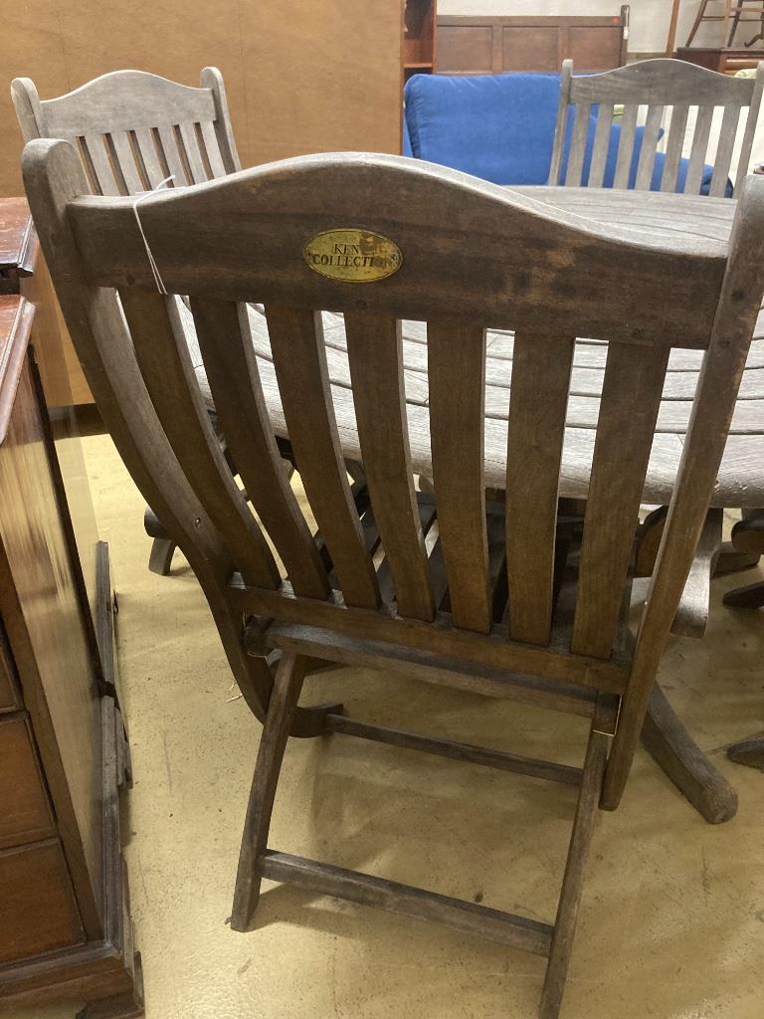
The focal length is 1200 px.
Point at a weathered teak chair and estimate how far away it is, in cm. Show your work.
Location: (137, 161)
Endpoints: (125, 72), (166, 573)
Size in pixels = sqrt((166 - 125)^2 + (573 - 72)^2) = 503 px
Real size: about 76.4 cm
Depth = focal length * real size / size in pixels = 1200 * 76.4 / 503 = 182.3 cm
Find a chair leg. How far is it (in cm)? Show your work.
Location: (266, 786)
Endpoints: (238, 928), (292, 653)
Size in pixels = sqrt((292 - 238)^2 + (928 - 653)^2) = 280 px
Real size: about 35.6 cm
Depth = focal length * real size / size in pixels = 1200 * 35.6 / 280 = 152.6 cm
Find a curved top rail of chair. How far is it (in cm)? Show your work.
Location: (417, 234)
Endpoints: (30, 172), (717, 285)
Size in pixels = sqrt((717 - 30)^2 + (285 - 172)^2) = 696 px
Real size: about 57.4 cm
Depth = focal length * real size / size in pixels = 1200 * 57.4 / 696 = 99.0 cm
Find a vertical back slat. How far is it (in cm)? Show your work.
Location: (614, 491)
Endpoints: (590, 652), (639, 346)
Size in pixels = sqrt((639 - 590)^2 + (652 - 346)^2) = 310 px
Real size: about 28.0 cm
Depth = focal length * real size / size in pixels = 1200 * 28.0 / 310 = 108.4 cm
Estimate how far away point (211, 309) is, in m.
1.081
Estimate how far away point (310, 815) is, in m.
1.686
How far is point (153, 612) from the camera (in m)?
2.072
